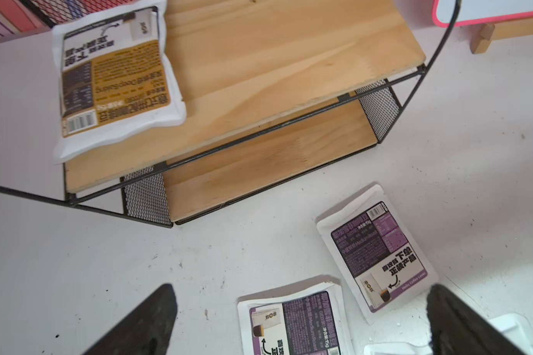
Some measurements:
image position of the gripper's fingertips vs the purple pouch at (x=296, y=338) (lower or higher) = higher
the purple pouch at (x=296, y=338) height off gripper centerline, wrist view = 21.0 centimeters down
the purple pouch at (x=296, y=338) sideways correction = 0.2 centimeters to the left
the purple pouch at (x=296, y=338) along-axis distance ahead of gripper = 10.5 centimeters
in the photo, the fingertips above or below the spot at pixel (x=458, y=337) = above
